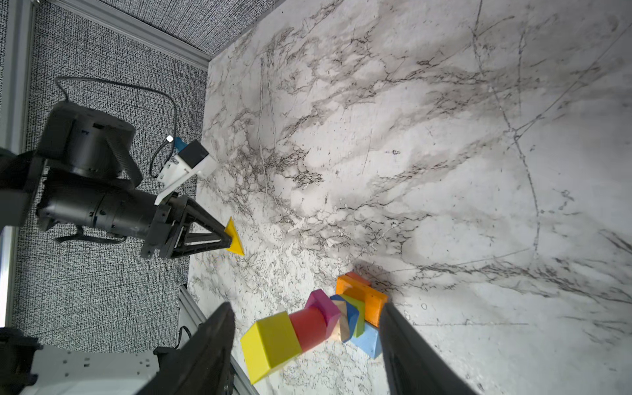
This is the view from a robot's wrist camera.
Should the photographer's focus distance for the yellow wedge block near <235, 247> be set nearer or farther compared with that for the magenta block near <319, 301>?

farther

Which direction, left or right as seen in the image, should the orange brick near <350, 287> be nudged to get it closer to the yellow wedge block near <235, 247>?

left

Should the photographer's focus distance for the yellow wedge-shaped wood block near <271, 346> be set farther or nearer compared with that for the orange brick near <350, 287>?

nearer

